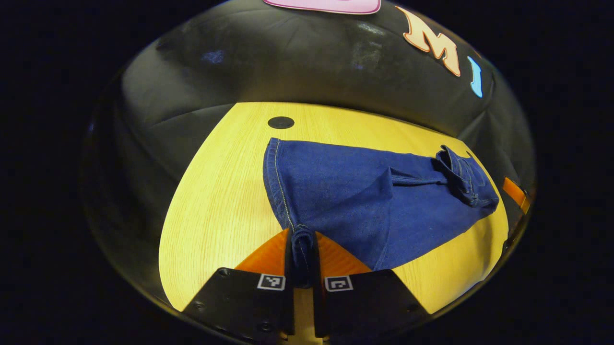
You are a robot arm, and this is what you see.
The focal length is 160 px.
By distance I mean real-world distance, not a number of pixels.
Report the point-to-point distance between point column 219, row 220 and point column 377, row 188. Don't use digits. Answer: Twenty centimetres.
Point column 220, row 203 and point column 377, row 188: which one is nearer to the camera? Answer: Point column 220, row 203.
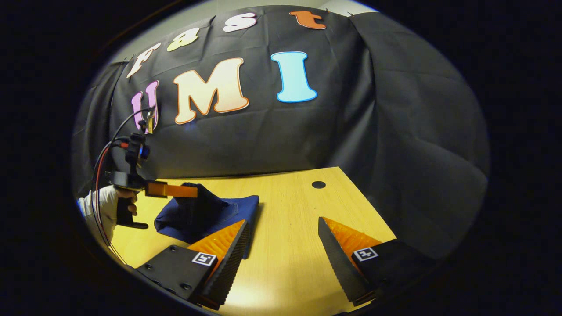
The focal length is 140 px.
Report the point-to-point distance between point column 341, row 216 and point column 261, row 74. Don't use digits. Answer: Sixty-six centimetres.
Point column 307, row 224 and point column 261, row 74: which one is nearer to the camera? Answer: Point column 307, row 224.
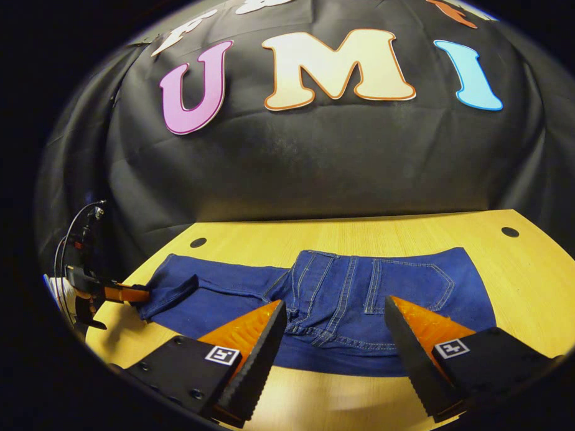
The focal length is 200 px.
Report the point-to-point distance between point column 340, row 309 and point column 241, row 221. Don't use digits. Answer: Fifty-two centimetres.
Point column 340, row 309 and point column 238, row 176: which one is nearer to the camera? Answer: Point column 340, row 309.
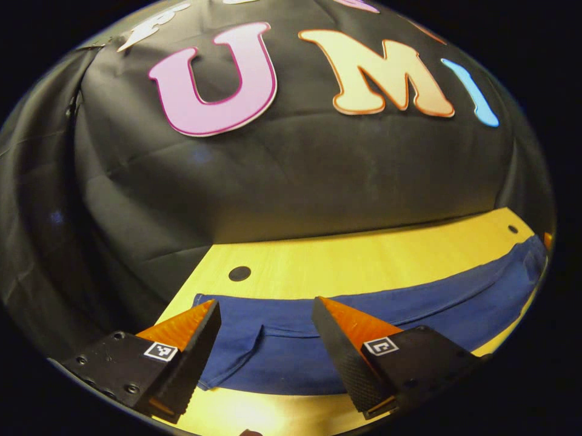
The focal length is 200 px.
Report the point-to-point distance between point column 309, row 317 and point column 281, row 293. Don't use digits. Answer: Eight centimetres.
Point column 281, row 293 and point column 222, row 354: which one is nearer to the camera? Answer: Point column 222, row 354.
